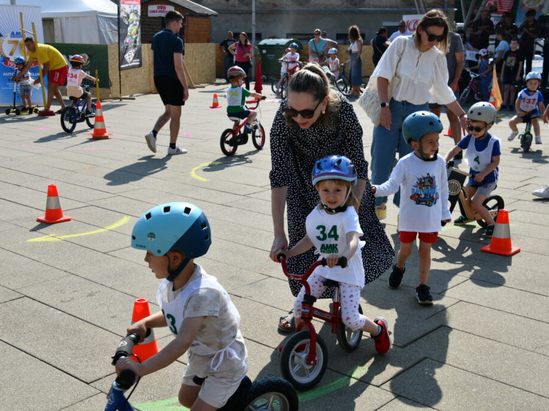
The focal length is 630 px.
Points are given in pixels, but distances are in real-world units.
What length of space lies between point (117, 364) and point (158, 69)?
346 inches

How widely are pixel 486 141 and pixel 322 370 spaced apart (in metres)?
3.79

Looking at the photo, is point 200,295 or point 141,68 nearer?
point 200,295

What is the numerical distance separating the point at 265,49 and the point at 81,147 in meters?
16.2

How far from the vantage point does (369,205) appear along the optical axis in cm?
444

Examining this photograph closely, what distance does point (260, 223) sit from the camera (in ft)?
23.0

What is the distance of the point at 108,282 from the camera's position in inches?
207

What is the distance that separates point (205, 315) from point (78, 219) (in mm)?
4817

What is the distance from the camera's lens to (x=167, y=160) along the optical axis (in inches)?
410

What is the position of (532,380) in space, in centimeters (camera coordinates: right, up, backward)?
(154, -105, -379)

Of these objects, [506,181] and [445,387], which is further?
[506,181]

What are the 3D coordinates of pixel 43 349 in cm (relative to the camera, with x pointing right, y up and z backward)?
(-149, -93, -409)

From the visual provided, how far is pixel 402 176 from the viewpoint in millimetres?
4991

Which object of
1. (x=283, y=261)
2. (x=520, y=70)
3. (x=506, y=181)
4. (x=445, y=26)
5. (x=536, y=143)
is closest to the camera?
(x=283, y=261)

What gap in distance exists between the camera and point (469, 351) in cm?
418

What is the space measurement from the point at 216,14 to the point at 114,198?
74.5 ft

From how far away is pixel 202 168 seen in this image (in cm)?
978

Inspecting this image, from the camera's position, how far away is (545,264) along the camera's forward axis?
582cm

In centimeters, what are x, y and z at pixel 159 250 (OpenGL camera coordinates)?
(-48, -19, -265)

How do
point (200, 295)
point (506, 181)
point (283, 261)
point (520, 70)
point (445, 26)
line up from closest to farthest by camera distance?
1. point (200, 295)
2. point (283, 261)
3. point (445, 26)
4. point (506, 181)
5. point (520, 70)

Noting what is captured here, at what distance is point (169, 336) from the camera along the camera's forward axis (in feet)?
14.3

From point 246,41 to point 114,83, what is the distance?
4.65 metres
